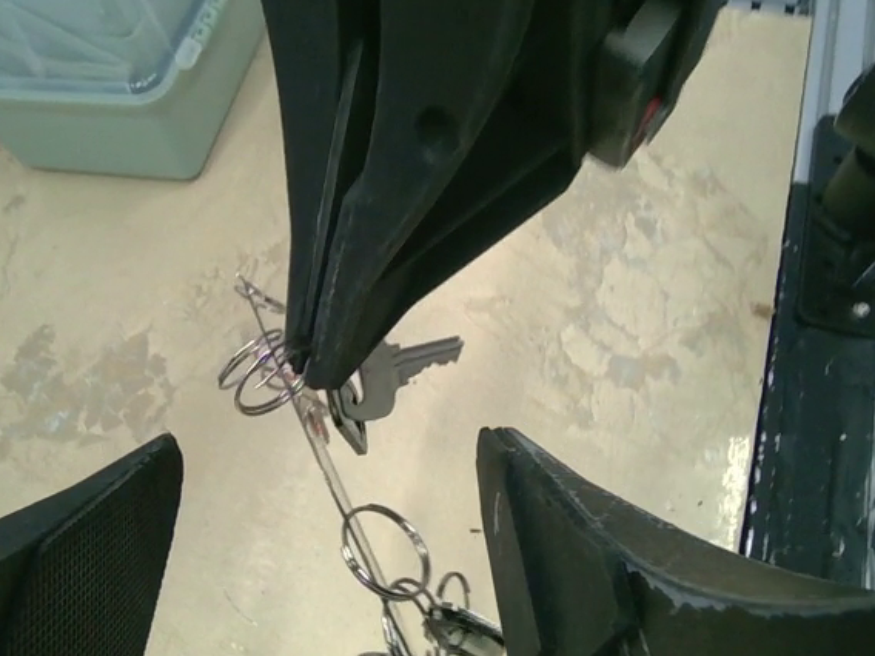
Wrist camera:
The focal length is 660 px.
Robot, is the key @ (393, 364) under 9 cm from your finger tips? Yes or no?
Yes.

